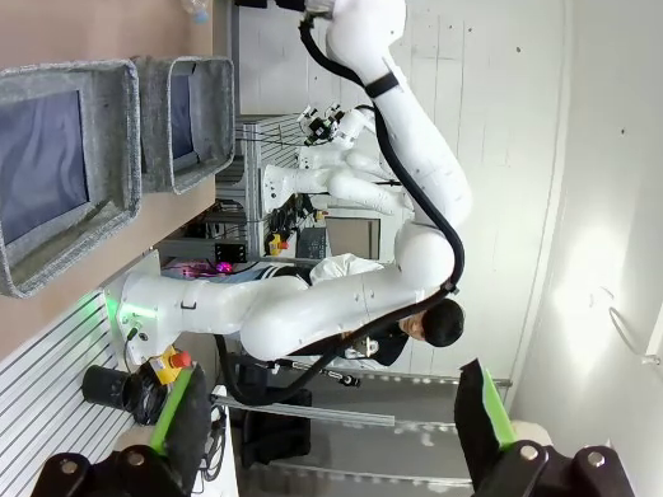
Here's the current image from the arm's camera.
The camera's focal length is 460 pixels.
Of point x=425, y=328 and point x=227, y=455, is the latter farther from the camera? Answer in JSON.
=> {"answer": false}
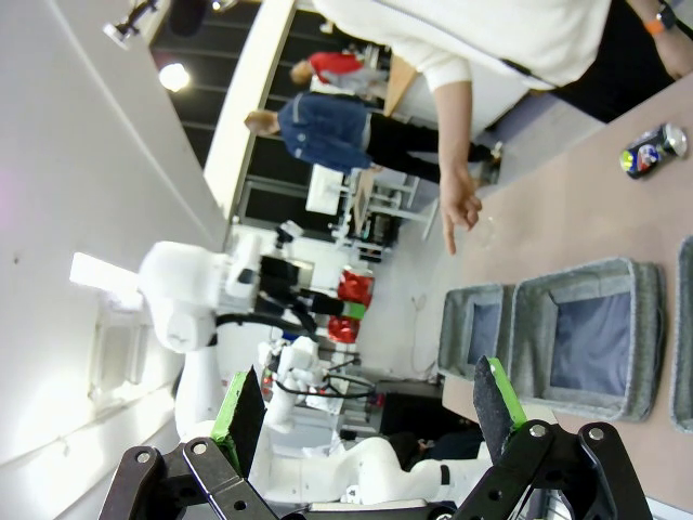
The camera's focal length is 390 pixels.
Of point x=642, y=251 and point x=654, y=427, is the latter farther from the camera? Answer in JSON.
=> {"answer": false}
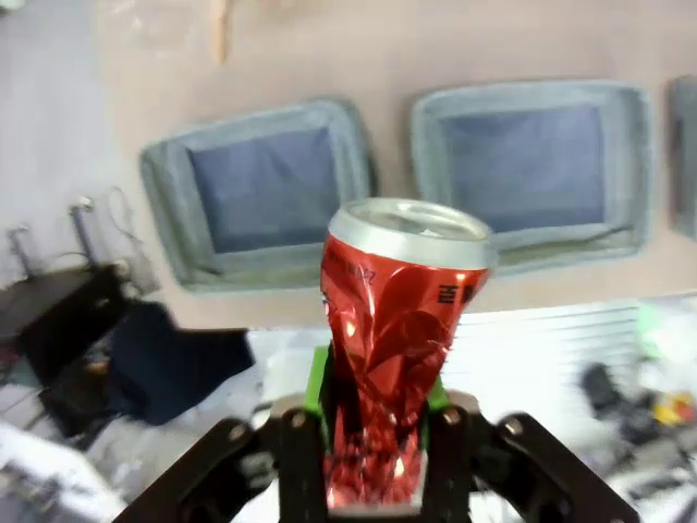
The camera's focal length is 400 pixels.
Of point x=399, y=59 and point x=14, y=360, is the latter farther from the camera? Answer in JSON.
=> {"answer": true}
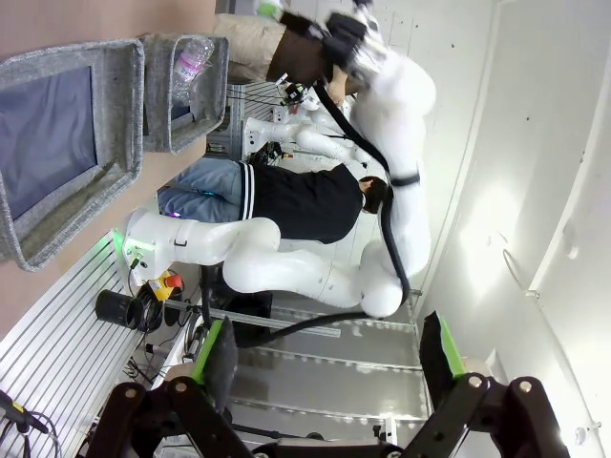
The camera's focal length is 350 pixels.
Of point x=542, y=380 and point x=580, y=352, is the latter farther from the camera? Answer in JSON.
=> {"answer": false}
